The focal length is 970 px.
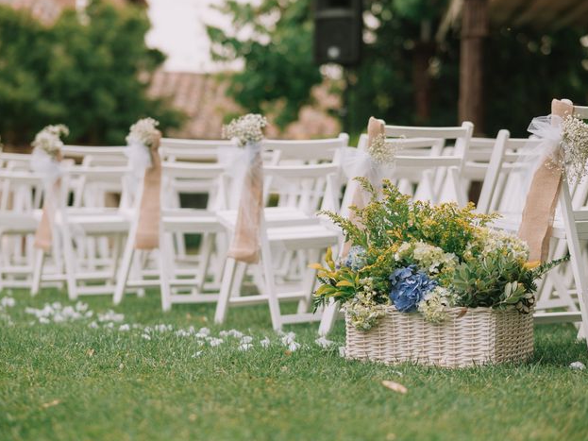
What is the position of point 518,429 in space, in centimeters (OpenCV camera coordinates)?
(72, 67, 311)

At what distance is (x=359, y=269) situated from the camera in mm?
4425

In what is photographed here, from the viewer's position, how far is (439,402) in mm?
3451

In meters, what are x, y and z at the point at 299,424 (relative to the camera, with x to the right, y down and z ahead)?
(0.02, 0.67, 3.17)

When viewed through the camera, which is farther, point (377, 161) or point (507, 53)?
point (507, 53)

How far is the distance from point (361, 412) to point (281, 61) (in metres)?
13.0

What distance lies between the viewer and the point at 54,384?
3834 mm

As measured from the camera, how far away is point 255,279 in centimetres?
753

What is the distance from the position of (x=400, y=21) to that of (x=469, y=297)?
12.2 m

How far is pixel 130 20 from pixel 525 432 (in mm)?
20400

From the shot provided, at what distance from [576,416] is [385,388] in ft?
2.40

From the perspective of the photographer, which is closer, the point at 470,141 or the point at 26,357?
the point at 26,357

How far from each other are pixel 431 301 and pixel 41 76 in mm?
17800

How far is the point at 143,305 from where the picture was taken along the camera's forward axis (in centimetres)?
722

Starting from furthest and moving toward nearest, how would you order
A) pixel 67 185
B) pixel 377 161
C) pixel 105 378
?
pixel 67 185, pixel 377 161, pixel 105 378

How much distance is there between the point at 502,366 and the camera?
4181 mm

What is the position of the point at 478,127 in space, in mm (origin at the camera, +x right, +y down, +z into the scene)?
(1756, -883, 9249)

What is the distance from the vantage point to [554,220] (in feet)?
16.1

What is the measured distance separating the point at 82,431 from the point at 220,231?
3709mm

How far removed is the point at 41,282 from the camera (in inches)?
315

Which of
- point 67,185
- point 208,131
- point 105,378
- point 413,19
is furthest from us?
point 208,131

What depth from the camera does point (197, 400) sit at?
3476mm

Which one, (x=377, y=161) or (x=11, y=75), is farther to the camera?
(x=11, y=75)
